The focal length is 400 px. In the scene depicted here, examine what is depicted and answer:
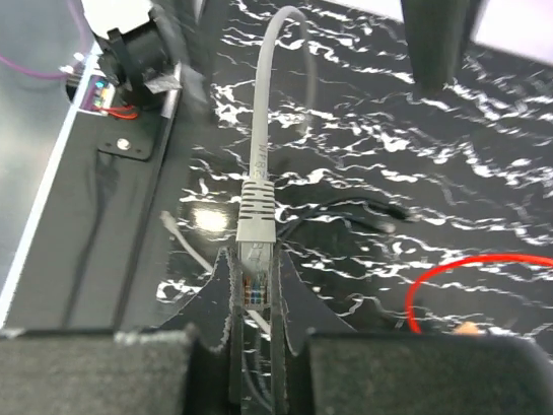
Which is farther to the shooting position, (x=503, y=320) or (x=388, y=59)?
(x=388, y=59)

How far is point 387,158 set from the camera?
0.60m

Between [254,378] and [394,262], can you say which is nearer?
[254,378]

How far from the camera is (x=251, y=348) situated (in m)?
0.49

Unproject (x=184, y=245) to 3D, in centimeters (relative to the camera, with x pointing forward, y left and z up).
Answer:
(50.3, 11.8, -4.8)

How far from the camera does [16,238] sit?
1.530 ft

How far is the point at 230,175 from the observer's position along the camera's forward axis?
546 mm

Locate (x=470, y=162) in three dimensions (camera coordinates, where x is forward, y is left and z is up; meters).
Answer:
(0.630, -0.304, 0.070)

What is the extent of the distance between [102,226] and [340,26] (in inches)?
19.13

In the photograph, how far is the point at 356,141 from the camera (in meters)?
0.60

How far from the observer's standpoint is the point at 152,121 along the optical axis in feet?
1.76

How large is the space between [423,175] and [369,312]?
8.87 inches

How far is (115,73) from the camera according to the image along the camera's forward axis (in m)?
0.43

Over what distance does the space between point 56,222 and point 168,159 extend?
6.35 inches

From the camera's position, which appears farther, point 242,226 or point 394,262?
point 394,262

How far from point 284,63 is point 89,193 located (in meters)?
0.34

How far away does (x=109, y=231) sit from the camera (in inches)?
19.28

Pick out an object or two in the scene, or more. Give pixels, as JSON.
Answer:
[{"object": "grey network cable", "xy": [261, 122]}]
